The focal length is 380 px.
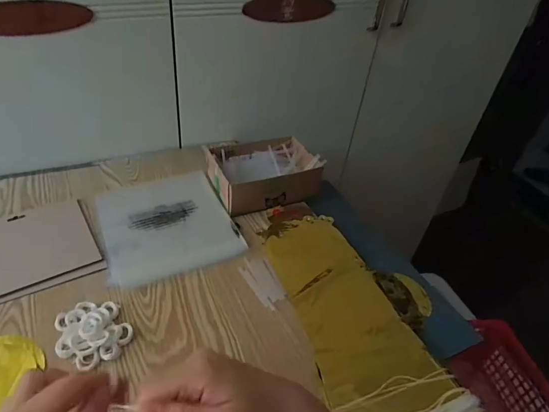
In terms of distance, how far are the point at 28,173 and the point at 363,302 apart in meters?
0.664

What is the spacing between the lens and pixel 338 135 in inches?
41.50

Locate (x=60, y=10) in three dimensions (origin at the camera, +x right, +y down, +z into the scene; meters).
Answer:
(-0.356, -0.324, 0.609)

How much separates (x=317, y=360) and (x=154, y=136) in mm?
550

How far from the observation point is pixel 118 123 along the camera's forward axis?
75.4 centimetres

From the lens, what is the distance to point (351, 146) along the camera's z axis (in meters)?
1.100

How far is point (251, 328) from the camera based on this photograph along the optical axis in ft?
1.669

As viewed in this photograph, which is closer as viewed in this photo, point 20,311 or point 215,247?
point 20,311

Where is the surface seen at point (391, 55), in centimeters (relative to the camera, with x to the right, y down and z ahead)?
(28.1, -36.4, 95.4)

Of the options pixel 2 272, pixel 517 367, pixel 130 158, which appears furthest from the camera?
pixel 517 367

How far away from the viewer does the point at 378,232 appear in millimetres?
1142

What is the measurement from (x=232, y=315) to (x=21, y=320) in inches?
10.92

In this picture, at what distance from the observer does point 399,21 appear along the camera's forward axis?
877 mm

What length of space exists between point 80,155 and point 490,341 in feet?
3.277

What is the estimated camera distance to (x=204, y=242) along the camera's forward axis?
0.612 metres

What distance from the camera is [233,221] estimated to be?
663 millimetres

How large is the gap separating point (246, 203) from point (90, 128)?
1.184 ft

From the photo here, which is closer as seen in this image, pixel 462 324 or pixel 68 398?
pixel 68 398

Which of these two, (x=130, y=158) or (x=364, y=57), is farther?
(x=364, y=57)

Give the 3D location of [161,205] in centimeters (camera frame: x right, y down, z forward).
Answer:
(-20.3, 0.0, 67.3)

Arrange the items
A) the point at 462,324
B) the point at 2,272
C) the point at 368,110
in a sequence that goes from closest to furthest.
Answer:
the point at 2,272, the point at 462,324, the point at 368,110

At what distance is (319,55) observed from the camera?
982 millimetres

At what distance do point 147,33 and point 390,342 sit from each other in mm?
648
